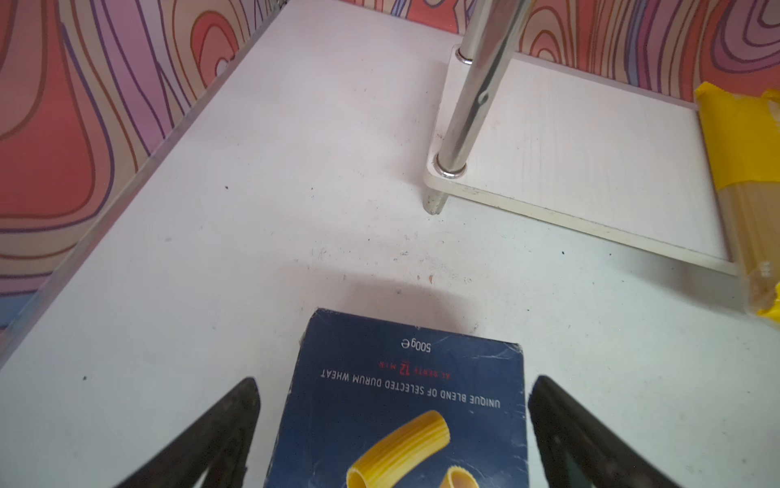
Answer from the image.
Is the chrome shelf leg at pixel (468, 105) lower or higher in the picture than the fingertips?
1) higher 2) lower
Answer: 1) higher
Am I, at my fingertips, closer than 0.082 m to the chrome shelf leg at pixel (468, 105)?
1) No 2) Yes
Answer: 1) No
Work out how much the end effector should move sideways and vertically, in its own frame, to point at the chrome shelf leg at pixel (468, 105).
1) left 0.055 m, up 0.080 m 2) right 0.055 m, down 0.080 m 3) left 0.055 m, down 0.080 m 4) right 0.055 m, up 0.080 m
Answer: 4) right 0.055 m, up 0.080 m
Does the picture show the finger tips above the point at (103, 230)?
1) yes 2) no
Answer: 2) no
